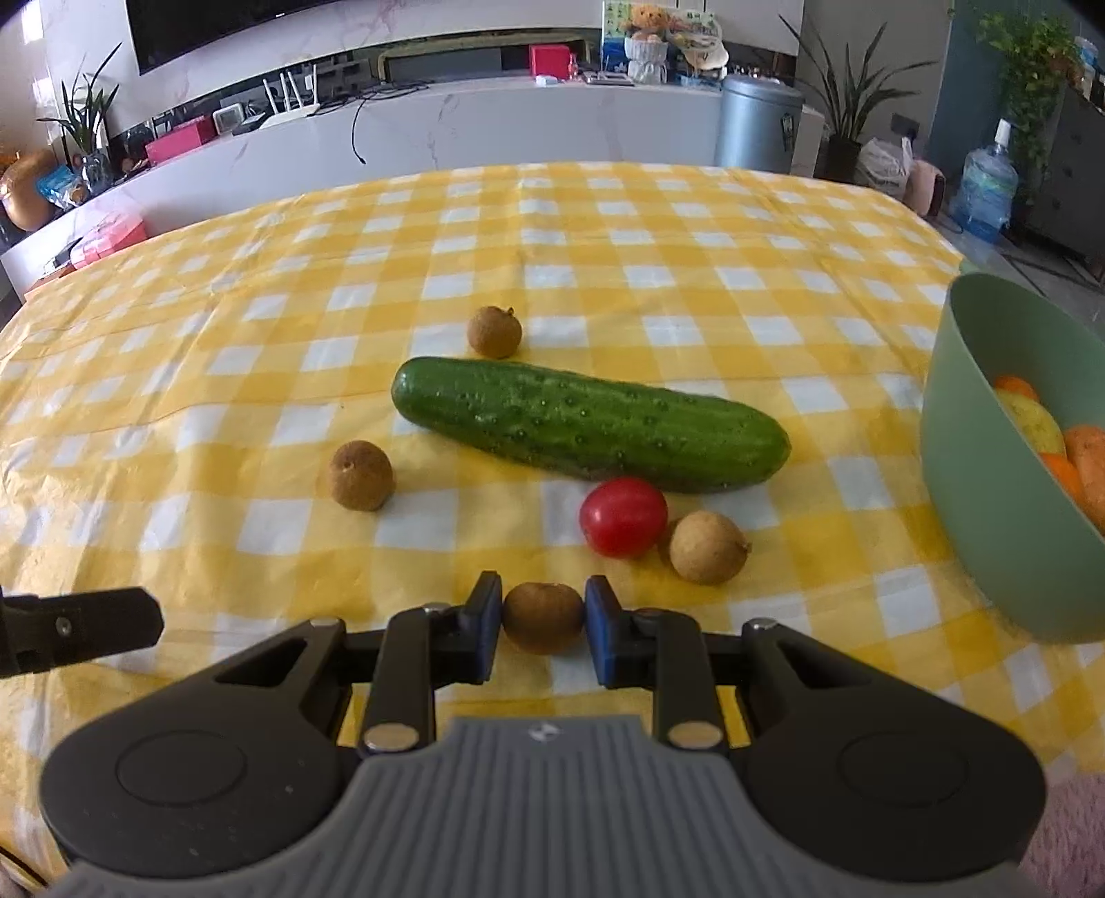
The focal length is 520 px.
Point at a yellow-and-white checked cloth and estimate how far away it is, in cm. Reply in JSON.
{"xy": [621, 255], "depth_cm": 31.9}
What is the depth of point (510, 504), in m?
0.196
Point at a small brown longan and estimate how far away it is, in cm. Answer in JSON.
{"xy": [543, 617], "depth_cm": 12.2}
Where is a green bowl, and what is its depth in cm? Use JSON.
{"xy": [982, 499], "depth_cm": 13.7}
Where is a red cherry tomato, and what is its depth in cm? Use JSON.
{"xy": [621, 516], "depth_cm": 17.1}
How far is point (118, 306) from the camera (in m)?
0.330
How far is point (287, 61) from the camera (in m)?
1.202
